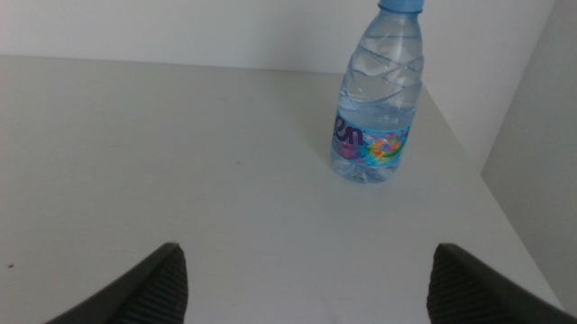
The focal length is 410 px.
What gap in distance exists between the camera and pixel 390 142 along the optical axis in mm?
346

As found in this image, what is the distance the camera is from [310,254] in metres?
0.308

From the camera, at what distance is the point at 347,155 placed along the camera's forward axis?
362mm

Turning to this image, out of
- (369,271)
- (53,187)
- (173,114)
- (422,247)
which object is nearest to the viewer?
(369,271)

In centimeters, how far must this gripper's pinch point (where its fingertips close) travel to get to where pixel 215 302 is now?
17.1

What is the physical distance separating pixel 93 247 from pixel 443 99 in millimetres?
481

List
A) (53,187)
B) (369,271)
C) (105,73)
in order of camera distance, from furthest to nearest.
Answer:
(105,73) → (53,187) → (369,271)

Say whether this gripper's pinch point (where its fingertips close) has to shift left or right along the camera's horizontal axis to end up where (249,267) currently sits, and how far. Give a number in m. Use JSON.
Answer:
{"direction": "left", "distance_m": 0.035}

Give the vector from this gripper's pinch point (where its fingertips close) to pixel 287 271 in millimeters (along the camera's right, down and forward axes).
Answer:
(-8, 47, 175)

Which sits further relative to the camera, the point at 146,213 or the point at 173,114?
the point at 173,114

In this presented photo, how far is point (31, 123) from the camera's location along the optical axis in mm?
419

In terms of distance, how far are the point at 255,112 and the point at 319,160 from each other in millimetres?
110

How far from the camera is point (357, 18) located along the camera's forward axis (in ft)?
1.703

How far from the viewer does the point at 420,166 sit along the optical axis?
0.411m

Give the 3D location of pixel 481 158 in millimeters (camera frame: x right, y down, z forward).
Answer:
(301, -5, 638)

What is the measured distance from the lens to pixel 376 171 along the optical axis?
36.4 cm

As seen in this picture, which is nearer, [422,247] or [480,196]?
[422,247]

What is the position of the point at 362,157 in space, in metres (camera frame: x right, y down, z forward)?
(0.065, -0.003, 0.355)

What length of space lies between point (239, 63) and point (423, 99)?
249mm

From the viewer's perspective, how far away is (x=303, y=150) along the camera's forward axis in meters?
0.417

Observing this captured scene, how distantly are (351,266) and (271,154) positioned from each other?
5.93 inches

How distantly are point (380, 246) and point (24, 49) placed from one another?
516 mm

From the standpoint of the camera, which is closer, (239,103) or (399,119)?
(399,119)

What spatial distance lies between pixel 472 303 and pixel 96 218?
0.980ft

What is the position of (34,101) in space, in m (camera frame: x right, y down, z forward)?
(-0.281, -0.067, 0.453)

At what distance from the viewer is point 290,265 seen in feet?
0.980

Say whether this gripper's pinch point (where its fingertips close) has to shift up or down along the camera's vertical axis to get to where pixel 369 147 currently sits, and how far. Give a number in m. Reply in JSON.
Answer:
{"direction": "up", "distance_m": 0.044}
